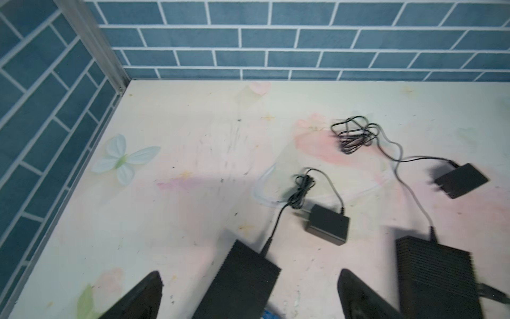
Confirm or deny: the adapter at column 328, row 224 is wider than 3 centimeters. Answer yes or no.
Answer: yes
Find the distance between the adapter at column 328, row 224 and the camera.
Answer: 0.243 meters
